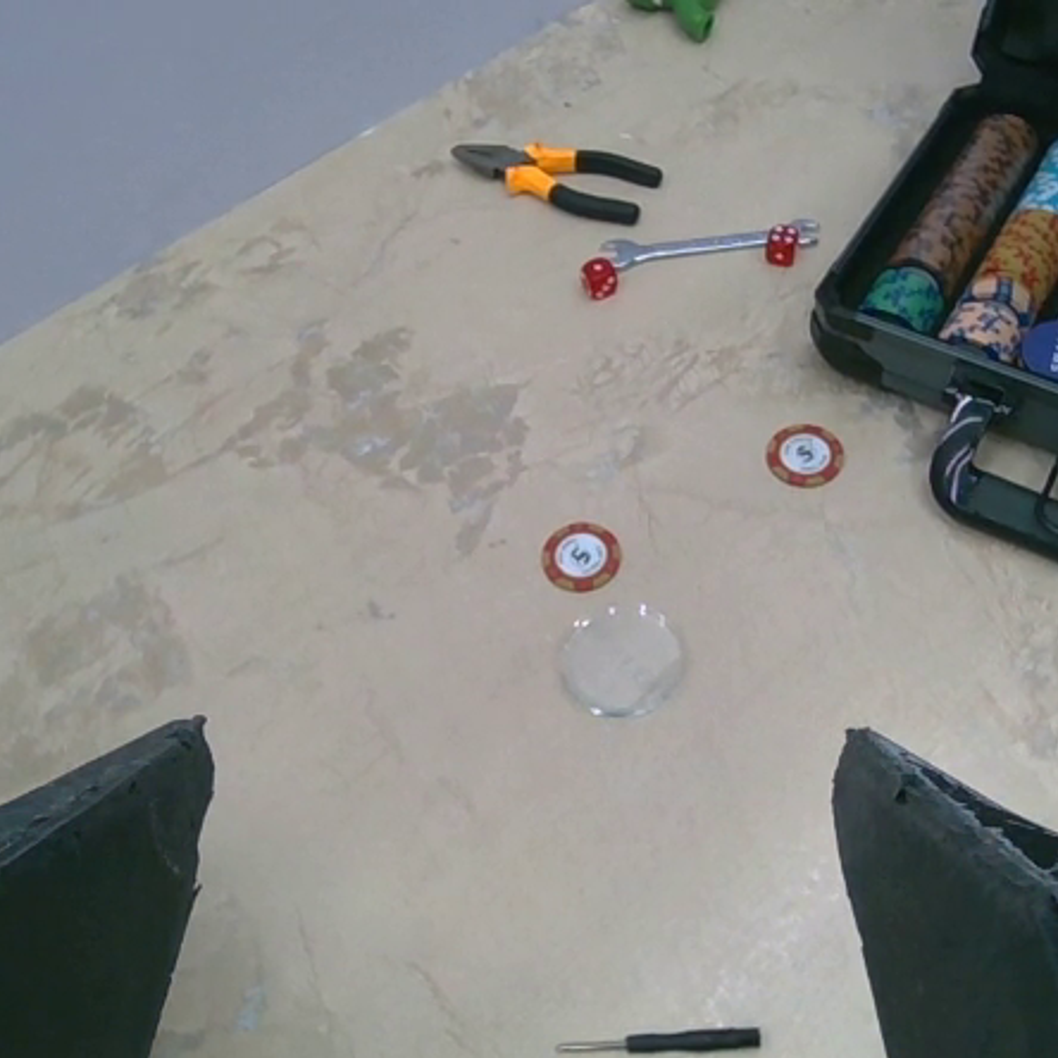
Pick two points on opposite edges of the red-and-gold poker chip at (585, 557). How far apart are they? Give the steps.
Physical size ~ 4.0 cm
Opposite edges: (542, 557), (620, 557)
Size in the image = 620 - 542 = 78 px
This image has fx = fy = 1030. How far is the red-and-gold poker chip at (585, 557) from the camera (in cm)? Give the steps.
Distance from the camera = focal length * physical size / size in the image = 1030 * 4.0 / 78 = 52.8 cm
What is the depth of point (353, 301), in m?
0.636
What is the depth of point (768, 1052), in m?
0.399
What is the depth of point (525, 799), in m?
0.462
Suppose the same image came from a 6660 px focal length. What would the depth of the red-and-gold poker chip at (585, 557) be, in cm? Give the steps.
Distance from the camera = focal length * physical size / size in the image = 6660 * 4.0 / 78 = 341.5 cm
